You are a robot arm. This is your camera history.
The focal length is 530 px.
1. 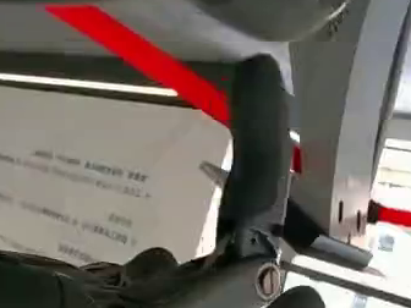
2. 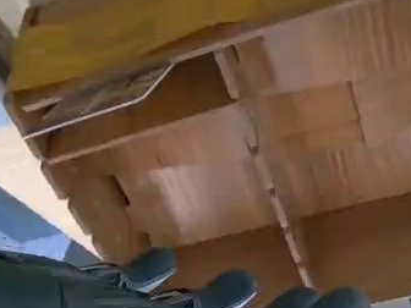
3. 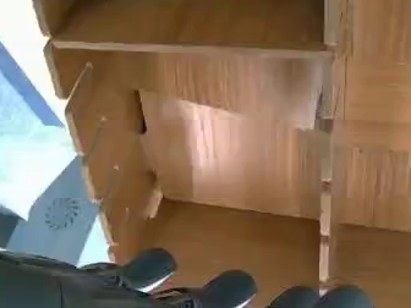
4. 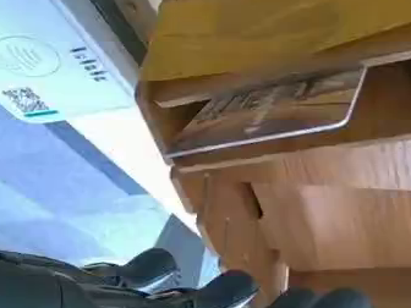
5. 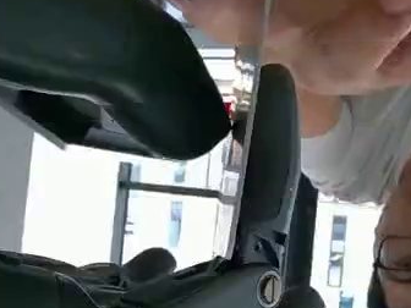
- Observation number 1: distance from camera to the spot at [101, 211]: 125.6 in
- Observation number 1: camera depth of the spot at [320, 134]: 42.8 in
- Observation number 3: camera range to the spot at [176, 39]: 6.8 in
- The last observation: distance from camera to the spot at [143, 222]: 146.5 in
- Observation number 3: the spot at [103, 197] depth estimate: 9.3 in
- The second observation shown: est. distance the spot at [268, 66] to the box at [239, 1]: 1.5 in
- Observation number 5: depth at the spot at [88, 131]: 45.0 in
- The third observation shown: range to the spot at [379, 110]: 7.7 in
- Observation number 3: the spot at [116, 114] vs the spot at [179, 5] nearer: The spot at [179, 5]
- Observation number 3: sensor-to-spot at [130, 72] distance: 9.2 in
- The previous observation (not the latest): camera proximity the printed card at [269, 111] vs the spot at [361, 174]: The printed card at [269, 111]
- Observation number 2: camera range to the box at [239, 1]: 8.8 in
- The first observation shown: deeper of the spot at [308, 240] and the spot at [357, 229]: The spot at [357, 229]
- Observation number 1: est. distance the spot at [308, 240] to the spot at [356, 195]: 9.7 in
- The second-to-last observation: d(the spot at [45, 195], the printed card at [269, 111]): 87.5 in
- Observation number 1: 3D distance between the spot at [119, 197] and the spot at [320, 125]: 87.4 in
